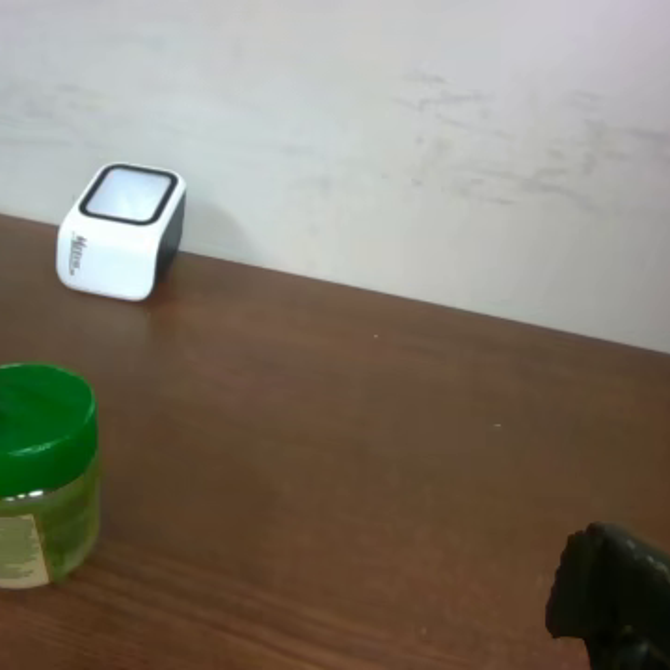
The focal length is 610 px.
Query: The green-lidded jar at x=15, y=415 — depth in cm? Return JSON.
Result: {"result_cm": 25.5}
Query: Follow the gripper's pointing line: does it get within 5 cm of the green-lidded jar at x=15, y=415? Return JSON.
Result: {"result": false}
